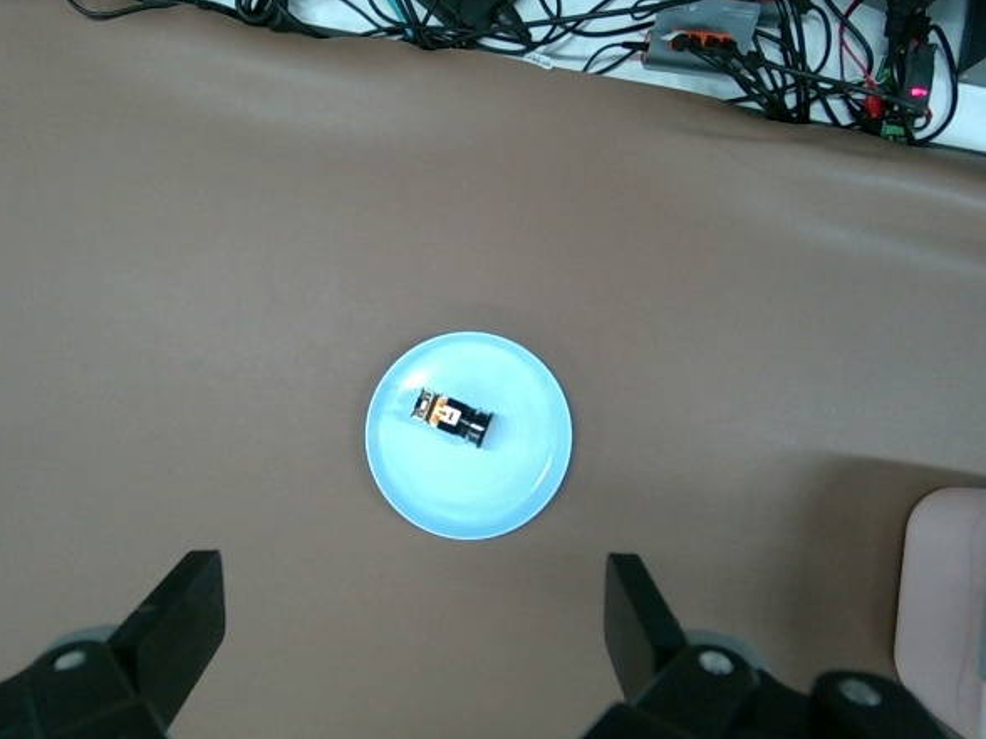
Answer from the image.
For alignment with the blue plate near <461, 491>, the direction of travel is right.
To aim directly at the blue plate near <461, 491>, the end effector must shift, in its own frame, down.
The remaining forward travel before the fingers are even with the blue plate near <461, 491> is 42.1cm.
